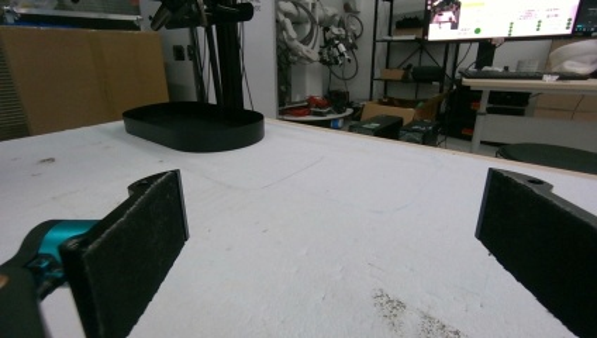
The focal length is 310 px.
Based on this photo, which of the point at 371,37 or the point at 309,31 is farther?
the point at 371,37

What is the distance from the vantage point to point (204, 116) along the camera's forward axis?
616 millimetres

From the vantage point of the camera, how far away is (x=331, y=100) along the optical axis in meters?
3.43

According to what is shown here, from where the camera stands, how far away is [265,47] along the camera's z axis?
7.657 ft

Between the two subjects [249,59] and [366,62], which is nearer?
[249,59]

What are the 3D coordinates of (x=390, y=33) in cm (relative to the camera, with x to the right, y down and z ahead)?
(94.2, -138.0, 310.4)

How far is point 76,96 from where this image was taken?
1674 mm

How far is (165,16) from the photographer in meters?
0.44

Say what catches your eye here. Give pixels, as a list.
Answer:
- tray [190,130]

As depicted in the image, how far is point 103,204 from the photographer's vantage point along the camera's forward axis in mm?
285

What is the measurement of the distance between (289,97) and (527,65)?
2.27 metres

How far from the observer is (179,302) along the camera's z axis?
17.4 cm

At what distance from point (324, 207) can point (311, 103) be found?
3.08 meters

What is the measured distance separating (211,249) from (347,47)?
339.5cm

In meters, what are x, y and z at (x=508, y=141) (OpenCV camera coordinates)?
(1.127, -0.145, 1.625)

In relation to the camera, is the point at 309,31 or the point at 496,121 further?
the point at 309,31

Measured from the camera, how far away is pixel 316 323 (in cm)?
15.9

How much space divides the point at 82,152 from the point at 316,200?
0.36 meters
